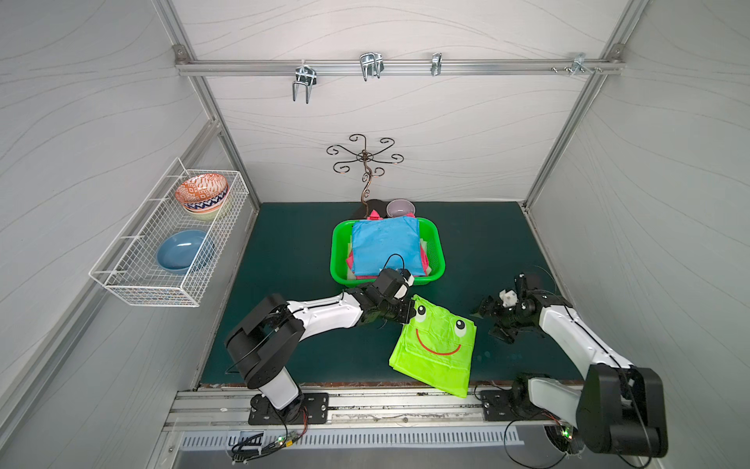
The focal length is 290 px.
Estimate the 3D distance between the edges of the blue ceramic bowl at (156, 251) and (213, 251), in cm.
13.6
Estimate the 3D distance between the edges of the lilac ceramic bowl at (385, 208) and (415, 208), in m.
0.121
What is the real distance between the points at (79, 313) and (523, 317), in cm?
88.9
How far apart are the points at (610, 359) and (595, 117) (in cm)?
77.8
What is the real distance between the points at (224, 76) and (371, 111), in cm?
45.4
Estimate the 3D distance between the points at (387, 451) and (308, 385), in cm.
26.3
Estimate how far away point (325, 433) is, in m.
0.723
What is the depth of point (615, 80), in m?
0.818
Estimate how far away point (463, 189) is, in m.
1.206
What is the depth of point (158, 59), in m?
0.719
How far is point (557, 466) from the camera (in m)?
0.661
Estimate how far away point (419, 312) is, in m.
0.870
